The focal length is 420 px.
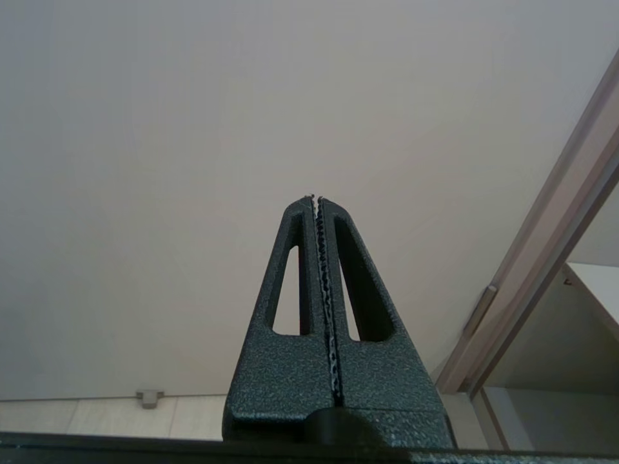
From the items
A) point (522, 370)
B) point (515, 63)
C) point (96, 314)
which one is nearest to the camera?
point (515, 63)

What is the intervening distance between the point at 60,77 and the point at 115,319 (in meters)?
0.406

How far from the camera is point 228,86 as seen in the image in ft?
1.549

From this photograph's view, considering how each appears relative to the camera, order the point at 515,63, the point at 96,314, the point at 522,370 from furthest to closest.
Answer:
1. the point at 522,370
2. the point at 96,314
3. the point at 515,63

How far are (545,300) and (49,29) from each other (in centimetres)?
81.6

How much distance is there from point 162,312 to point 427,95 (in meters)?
0.525

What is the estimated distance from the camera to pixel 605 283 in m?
0.651

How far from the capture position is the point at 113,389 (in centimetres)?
77.2

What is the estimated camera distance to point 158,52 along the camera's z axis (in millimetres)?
440

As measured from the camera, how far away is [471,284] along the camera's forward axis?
0.731m

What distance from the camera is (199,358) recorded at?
2.478 ft

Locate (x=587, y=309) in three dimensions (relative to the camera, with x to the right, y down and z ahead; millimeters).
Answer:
(481, 134, 753)

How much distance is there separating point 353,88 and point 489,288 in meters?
0.441

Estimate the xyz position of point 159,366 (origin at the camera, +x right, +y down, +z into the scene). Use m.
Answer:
(-0.286, 0.255, 0.755)

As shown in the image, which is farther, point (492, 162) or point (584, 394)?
point (584, 394)

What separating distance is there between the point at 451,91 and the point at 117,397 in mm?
801

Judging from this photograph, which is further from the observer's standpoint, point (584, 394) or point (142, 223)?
point (584, 394)

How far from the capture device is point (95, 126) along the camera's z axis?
1.570ft

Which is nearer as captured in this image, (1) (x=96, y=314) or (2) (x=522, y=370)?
(1) (x=96, y=314)

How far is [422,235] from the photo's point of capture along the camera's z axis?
25.51 inches

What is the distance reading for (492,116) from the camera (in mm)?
538

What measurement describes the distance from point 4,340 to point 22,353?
0.134ft

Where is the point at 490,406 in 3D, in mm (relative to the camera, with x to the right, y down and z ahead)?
(376, 366, 891)
